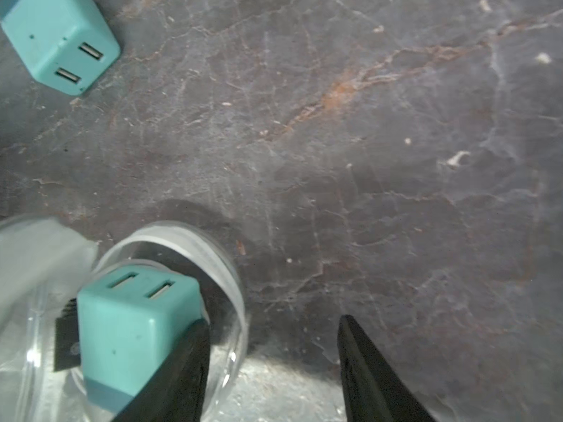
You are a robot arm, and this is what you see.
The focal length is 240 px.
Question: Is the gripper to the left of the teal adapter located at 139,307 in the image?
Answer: No.

